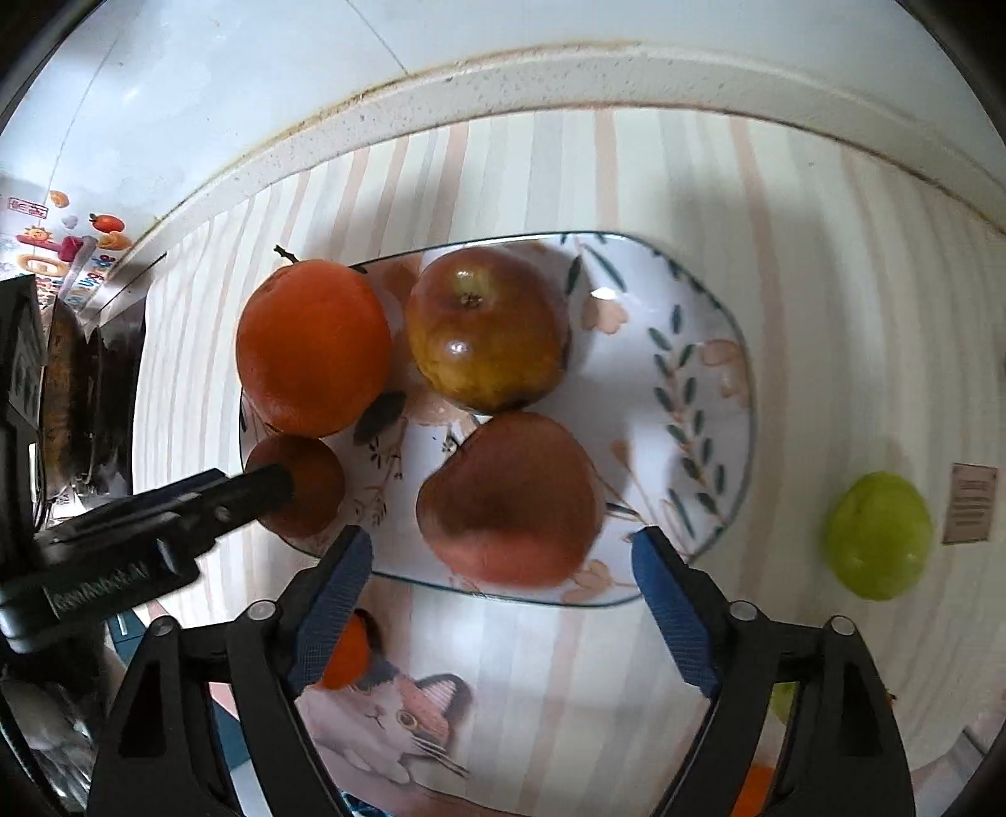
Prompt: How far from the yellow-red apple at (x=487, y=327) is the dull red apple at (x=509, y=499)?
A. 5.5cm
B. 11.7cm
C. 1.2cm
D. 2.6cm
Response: A

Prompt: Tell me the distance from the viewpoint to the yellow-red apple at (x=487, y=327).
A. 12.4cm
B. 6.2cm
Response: A

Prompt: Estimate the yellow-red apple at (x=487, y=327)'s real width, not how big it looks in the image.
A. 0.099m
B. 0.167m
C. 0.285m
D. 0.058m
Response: D

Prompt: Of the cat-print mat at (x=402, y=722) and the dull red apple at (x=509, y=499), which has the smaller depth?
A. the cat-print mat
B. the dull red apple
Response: B

